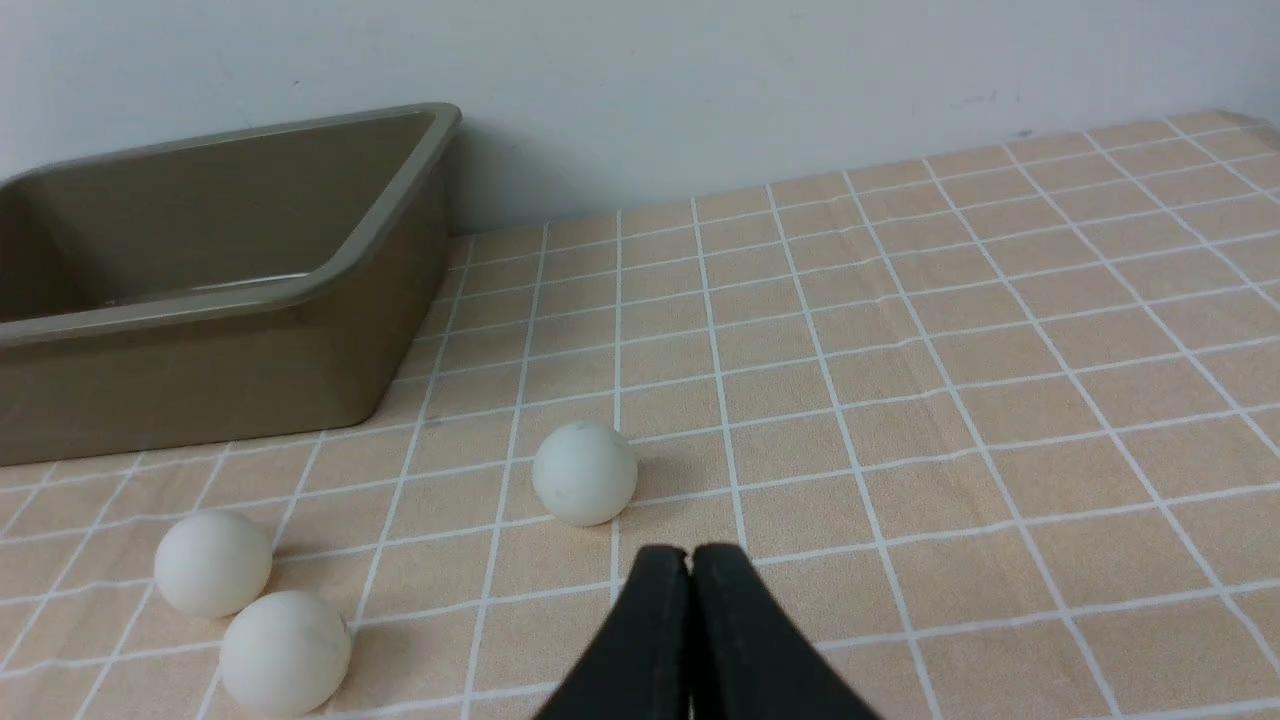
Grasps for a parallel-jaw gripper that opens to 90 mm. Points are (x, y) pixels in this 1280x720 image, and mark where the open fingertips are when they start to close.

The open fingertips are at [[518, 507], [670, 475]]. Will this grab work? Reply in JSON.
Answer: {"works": true}

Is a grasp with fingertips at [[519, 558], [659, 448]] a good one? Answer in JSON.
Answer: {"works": true}

